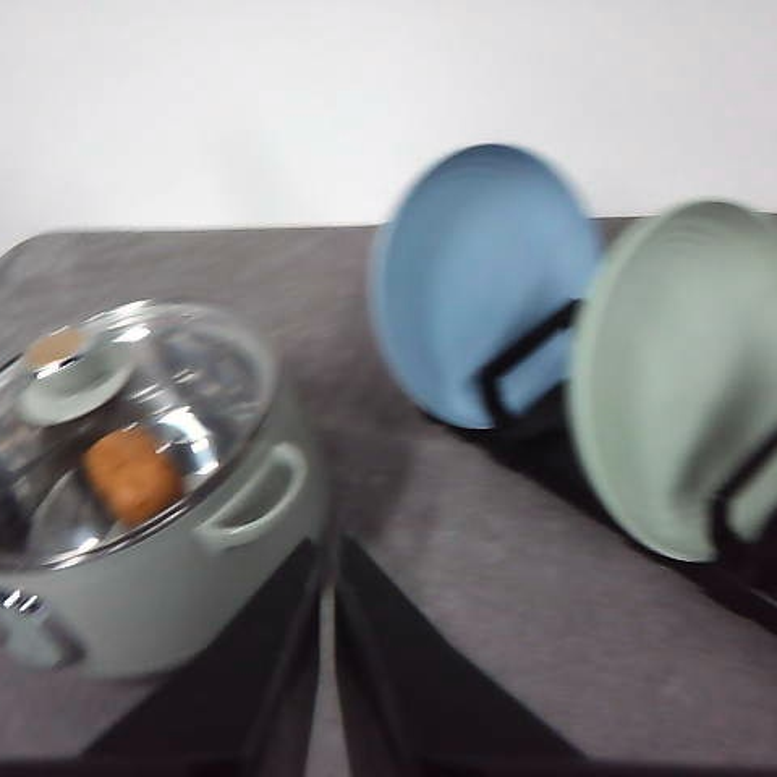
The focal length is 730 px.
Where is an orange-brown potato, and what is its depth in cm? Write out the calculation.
Location: (136, 481)
Edges: (100, 495), (163, 453)
Size in the image = √((163 − 100)² + (495 − 453)²) = 76 px
Physical size ≈ 5.0 cm
Distance = focal length × physical size / size in the image = 730 × 5.0 / 76 = 48.0 cm
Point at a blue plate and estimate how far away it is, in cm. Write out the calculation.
Location: (489, 246)
Edges: (398, 381), (549, 168)
Size in the image = √((549 − 398)² + (381 − 168)²) = 261 px
Physical size ≈ 19.3 cm
Distance = focal length × physical size / size in the image = 730 × 19.3 / 261 = 54.0 cm
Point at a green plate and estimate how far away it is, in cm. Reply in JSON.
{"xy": [701, 327], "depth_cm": 43.8}
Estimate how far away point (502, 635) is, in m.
0.439
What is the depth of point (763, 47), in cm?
60.5
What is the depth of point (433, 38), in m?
0.707
